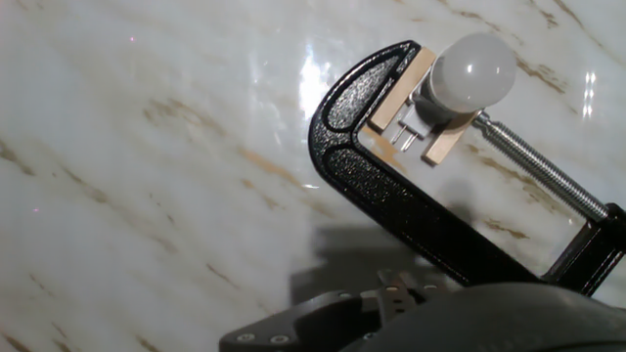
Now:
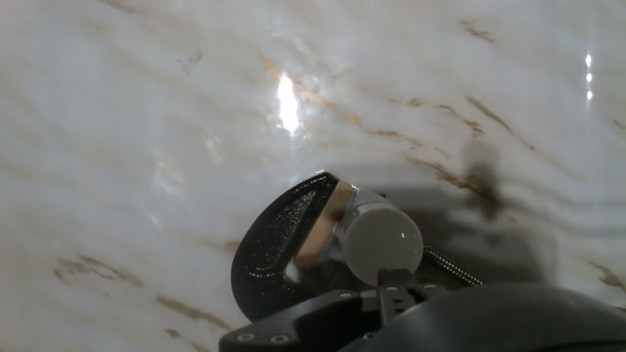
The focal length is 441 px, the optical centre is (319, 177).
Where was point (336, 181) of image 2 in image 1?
[420, 47]
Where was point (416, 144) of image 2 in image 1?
[495, 28]
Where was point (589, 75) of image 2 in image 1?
out of view
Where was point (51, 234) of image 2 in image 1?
[149, 73]
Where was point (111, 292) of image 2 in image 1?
[197, 134]
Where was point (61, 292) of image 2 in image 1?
[151, 129]
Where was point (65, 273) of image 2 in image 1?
[157, 111]
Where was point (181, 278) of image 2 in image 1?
[263, 129]
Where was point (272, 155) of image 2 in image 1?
[360, 24]
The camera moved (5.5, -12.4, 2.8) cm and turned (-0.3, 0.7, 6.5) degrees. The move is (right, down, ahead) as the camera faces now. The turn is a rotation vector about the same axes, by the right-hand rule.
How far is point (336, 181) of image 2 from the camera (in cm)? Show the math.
Same point in image 1: (420, 47)
Lens distortion: small
Without the rotation = (420, 47) rotated by (0.3, -0.7, -6.5) degrees = (399, 35)
Disparity in y = 35 − 181 = -146 px
Pixels from centre = 35 − 177 = -142 px
Depth = (focal length × move down − pixels from centre × move ahead) / disparity = (441 × (-12.4) − (-142) × 2.8) / (-146) = (-5468.4 − (-397.6)) / (-146) = -5070.8 / (-146) = 34.7 cm
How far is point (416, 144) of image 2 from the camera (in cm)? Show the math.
Same point in image 1: (495, 28)
Lens distortion: small
Without the rotation = (495, 28) rotated by (0.3, -0.7, -6.5) degrees = (471, 7)
Disparity in y = 7 − 144 = -137 px
Pixels from centre = 7 − 177 = -170 px
Depth = (focal length × move down − pixels from centre × move ahead) / disparity = (441 × (-12.4) − (-170) × 2.8) / (-137) = (-5468.4 − (-476)) / (-137) = -4992.4 / (-137) = 36.4 cm
